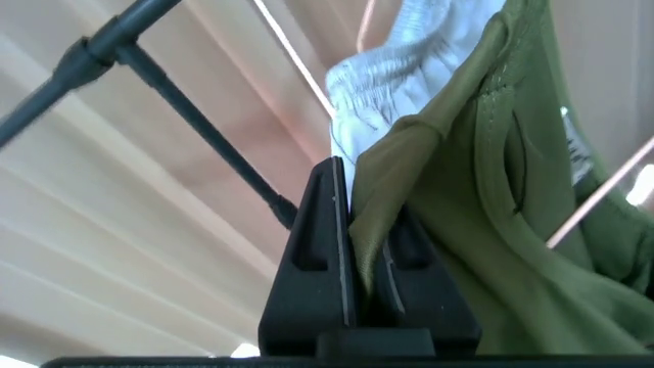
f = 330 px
> What's the depth to pixel x=420, y=87? Round it. Answer in a sentence.
I'd say 30 cm.
> How far away does pixel x=106, y=322 sit from the point where this was shot? Round it. Tell me briefly.
Roughly 109 cm.
> Pixel x=83, y=135 closer than pixel x=364, y=143?
No
> What's the z-distance of pixel x=282, y=134 from the camera? Round it. Answer in a sentence.
The camera is 73 cm from pixel x=282, y=134.
> Pick the farther one: pixel x=384, y=87 or pixel x=148, y=321. Answer in a sentence.
Pixel x=148, y=321, it's more distant.
> How far would I have to move to get from pixel x=282, y=134 to pixel x=148, y=321 in a straight line? Round it. Tell me briefly.
Somewhere around 87 cm.
> how far is pixel x=384, y=87 from pixel x=106, y=322 in real life
Round it. Answer in a sentence.
That's roughly 125 cm.
